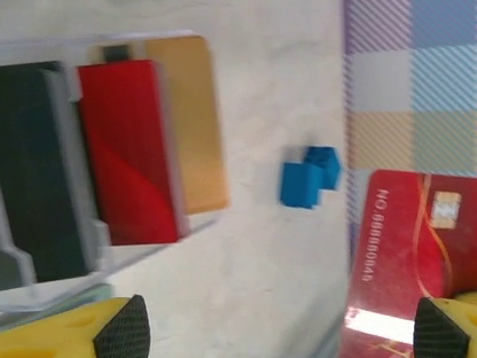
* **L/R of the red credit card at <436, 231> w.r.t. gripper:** right
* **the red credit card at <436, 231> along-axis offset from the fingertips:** 4 centimeters
